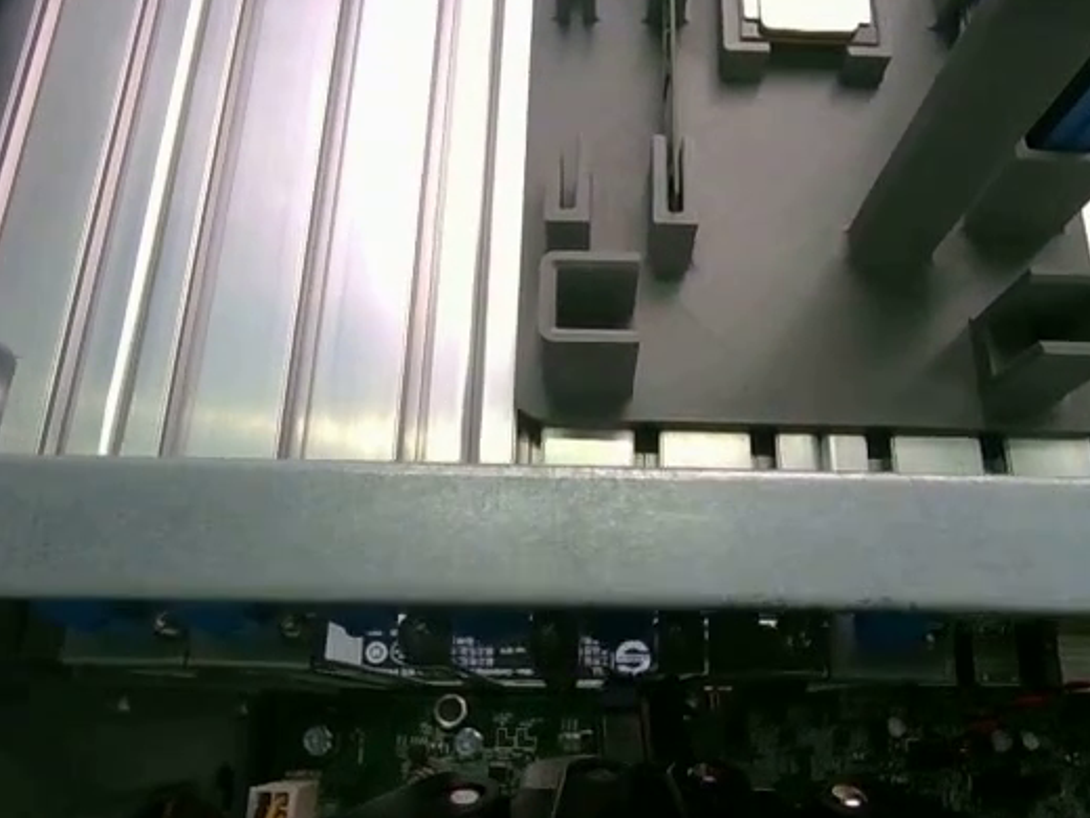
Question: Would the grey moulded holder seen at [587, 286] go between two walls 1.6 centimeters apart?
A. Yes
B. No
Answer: B

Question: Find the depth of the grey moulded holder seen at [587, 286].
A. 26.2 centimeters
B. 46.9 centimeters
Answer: A

